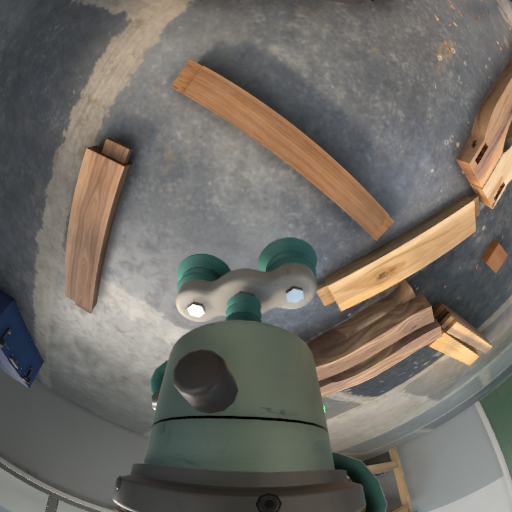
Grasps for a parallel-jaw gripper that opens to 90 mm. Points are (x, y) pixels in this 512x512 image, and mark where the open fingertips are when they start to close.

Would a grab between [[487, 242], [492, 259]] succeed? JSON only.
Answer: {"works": false, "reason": "finger_hits_object"}

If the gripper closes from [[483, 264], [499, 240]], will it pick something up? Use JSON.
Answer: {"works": true}

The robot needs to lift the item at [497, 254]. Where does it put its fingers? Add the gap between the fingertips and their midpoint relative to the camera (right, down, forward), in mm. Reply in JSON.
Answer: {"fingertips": [[485, 267], [501, 242]], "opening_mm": 85, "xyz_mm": [650, -2, 426]}

